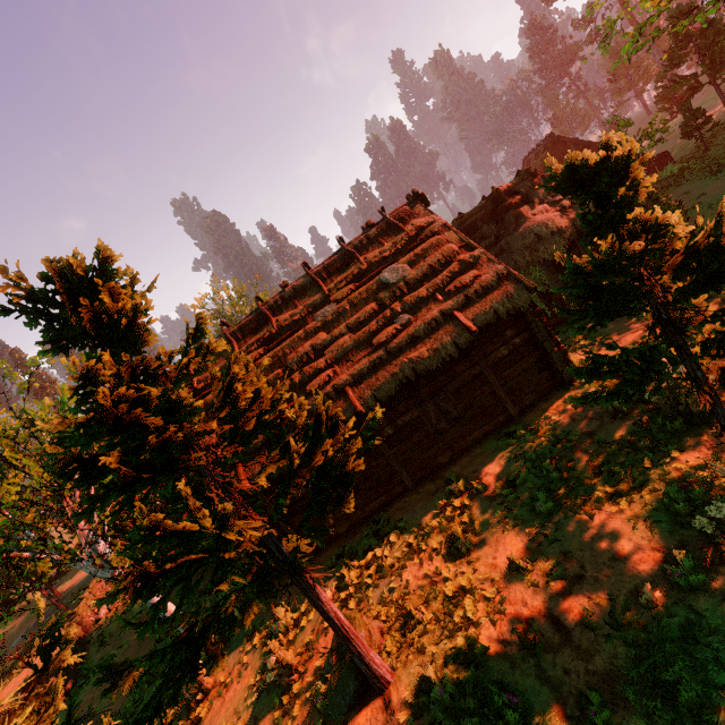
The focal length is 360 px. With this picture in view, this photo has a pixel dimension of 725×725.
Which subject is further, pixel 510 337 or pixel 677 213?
pixel 510 337

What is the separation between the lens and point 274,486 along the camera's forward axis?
11383 millimetres

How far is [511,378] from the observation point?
11414 millimetres

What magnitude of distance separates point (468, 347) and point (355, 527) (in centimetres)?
684

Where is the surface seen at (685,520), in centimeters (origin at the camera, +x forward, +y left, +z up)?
(611, -545, -267)

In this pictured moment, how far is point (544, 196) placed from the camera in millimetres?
15898

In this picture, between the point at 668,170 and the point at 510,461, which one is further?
the point at 668,170

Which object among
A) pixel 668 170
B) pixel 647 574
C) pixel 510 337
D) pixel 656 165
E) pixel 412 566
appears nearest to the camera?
pixel 647 574

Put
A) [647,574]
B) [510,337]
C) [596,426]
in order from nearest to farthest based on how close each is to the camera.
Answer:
[647,574], [596,426], [510,337]

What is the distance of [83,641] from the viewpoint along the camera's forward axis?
57.3 ft

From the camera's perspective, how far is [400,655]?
260 inches

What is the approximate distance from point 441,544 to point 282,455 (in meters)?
4.80

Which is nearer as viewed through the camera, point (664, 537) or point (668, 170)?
point (664, 537)

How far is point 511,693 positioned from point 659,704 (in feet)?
5.94

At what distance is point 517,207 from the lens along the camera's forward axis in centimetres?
1548

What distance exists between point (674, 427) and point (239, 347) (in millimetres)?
12965

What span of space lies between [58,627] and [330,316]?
400 inches

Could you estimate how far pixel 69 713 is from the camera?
409 centimetres

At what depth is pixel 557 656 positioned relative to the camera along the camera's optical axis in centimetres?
552

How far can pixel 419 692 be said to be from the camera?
18.9 ft

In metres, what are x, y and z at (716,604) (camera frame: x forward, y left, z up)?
(4.95, -4.84, -3.30)

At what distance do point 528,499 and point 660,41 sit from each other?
7809 centimetres

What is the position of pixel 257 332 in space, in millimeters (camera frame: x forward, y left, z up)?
(13781, 3984, 1141)
